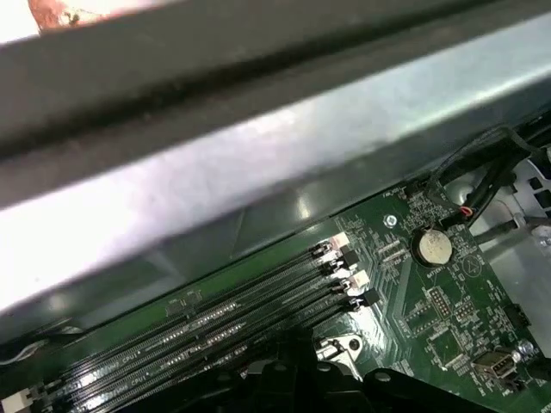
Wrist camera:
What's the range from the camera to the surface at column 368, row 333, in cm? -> approx. 17.6cm
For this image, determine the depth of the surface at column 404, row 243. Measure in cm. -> approx. 19.2cm
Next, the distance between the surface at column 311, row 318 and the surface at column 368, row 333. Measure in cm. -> approx. 3.2cm
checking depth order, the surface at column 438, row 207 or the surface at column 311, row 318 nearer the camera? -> the surface at column 311, row 318
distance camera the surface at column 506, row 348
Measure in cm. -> approx. 18.0cm
